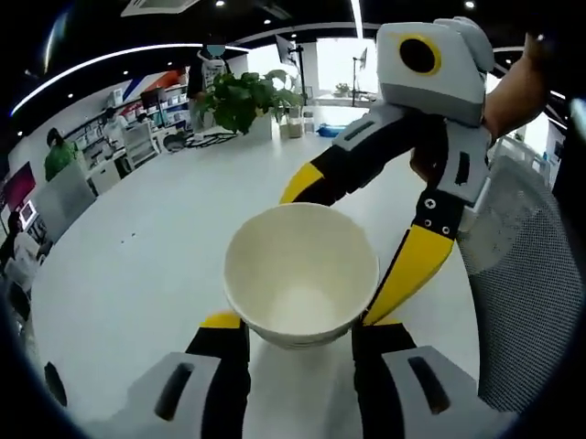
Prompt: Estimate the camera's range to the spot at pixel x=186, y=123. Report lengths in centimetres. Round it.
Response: 437

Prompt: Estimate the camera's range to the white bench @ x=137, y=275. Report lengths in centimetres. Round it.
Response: 22

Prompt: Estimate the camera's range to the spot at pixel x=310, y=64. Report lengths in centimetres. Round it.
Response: 415

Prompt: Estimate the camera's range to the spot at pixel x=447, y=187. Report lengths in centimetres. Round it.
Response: 8

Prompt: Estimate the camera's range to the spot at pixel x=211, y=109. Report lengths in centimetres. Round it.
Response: 59

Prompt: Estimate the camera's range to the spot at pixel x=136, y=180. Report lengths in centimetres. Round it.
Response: 57

